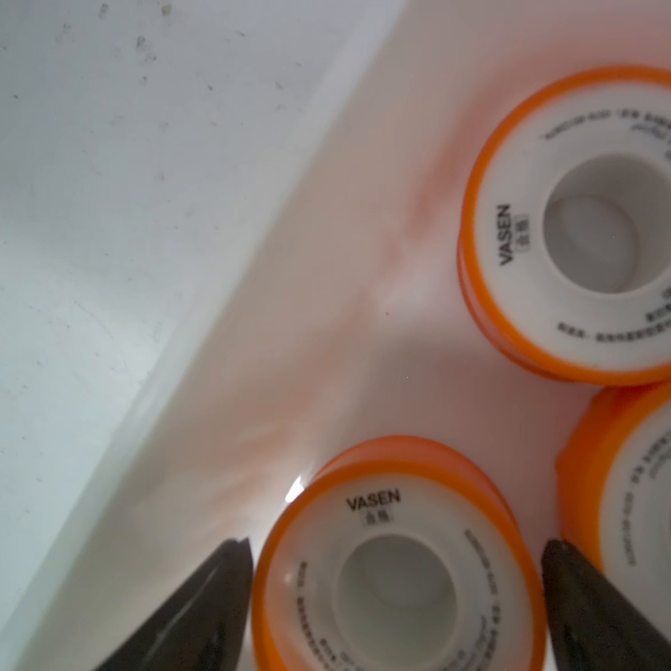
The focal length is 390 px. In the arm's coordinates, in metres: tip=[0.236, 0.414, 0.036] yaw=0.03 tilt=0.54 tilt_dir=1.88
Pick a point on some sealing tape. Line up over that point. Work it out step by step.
Sealing tape: at (460, 627)
Where the gripper would land: (404, 520)
Gap right in the image ~ 0.017 m
Gap up in the image ~ -0.007 m
Image right, in the arm's axes = (cos(yaw), sin(yaw)) = (cos(0.03), sin(0.03)) = (1.000, 0.030)
Image up, in the arm's axes = (-sin(yaw), cos(yaw)) = (-0.030, 1.000)
Move = gap right * image right + gap up * image up = 0.017 * (1.000, 0.030) + (-0.007) * (-0.030, 1.000) = (0.017, -0.006) m
New position = tip + move = (0.236, 0.414) + (0.017, -0.006) = (0.253, 0.408) m
Distance to move = sqrt(0.017**2 + (-0.006)**2) = 0.018 m
Lined up already (within 0.02 m)? 0.018 < 0.02, so yes
